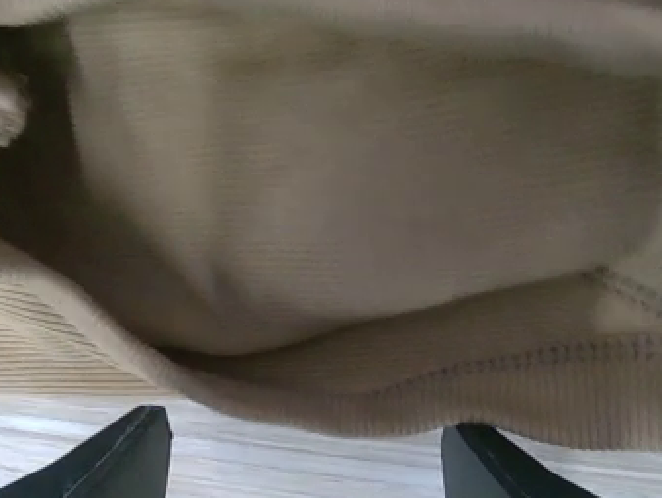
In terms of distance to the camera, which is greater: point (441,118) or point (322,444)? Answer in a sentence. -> Point (322,444) is farther.
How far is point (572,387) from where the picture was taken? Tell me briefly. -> 13.7 cm or so.
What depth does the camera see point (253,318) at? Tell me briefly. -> Roughly 15.1 cm from the viewpoint.
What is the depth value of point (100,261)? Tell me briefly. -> Around 16.0 cm.
